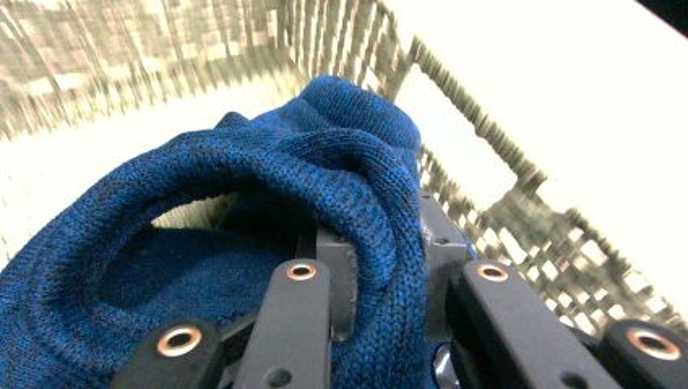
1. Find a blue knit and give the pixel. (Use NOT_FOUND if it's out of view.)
(339,187)
